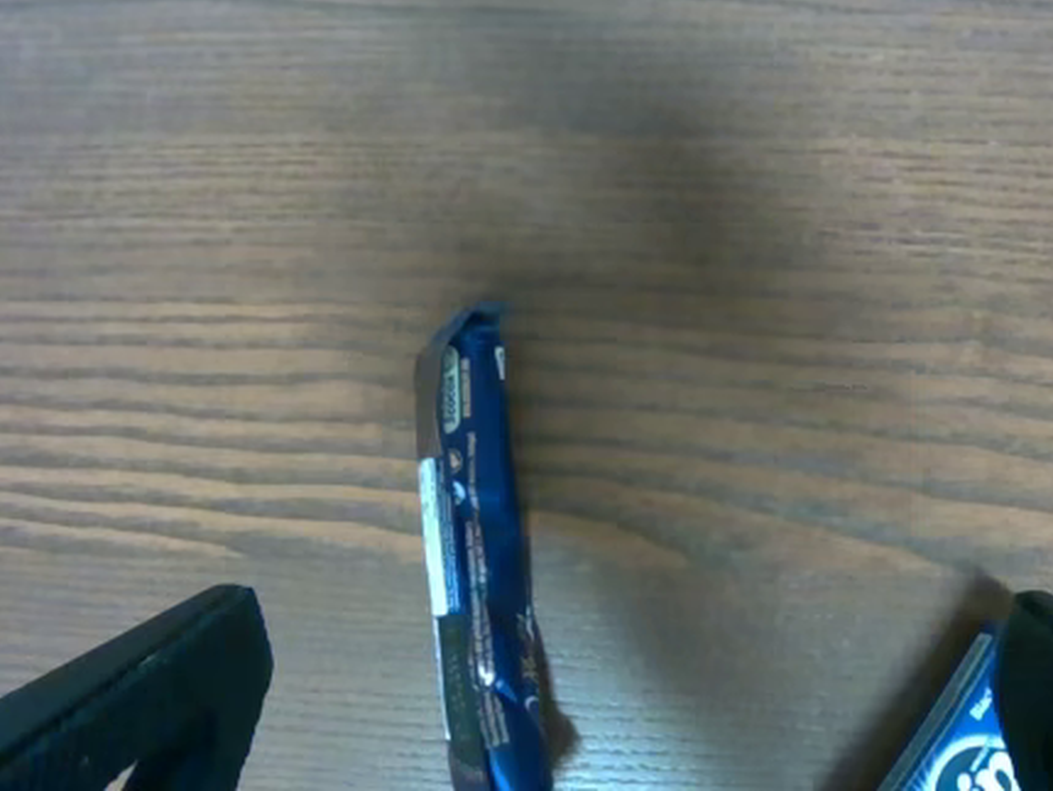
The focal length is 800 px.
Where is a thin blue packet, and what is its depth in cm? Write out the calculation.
Pixel: (473, 525)
Endpoints: (428, 556), (527, 545)
Size in the image = √((527 − 428)² + (556 − 545)²) = 100 px
Actual size ≈ 2.8 cm
Depth = focal length × actual size / size in the image = 800 × 2.8 / 100 = 22.4 cm
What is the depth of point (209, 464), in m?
0.247
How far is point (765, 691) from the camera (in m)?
0.226
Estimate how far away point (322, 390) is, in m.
0.252
